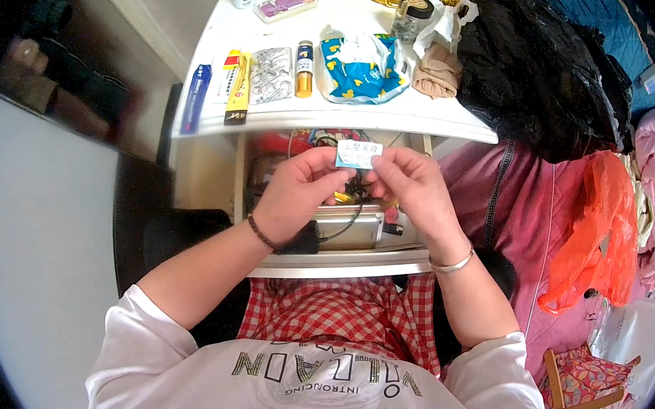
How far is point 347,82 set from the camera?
0.771ft

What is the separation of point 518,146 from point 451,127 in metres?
0.173

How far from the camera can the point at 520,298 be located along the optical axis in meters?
0.294

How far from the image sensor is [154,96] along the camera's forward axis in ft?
2.088

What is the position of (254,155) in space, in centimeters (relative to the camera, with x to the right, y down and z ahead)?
(-12.9, -8.6, 40.5)

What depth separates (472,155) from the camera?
0.414 meters

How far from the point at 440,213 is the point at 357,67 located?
0.618 feet

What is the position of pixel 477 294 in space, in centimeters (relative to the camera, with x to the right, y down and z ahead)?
(18.1, 10.8, 23.5)

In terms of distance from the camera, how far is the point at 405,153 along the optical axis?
0.256 metres

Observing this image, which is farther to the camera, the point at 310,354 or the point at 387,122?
the point at 387,122

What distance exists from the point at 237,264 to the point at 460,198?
436mm

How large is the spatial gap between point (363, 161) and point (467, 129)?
0.528ft

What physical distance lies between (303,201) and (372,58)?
184 millimetres

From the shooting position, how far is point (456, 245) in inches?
9.30

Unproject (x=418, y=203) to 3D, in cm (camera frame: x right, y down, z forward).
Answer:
(9.4, -0.1, 23.7)

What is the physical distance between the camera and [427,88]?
0.265 meters

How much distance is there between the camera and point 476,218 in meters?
0.403

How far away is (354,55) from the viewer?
237mm

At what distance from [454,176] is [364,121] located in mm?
304
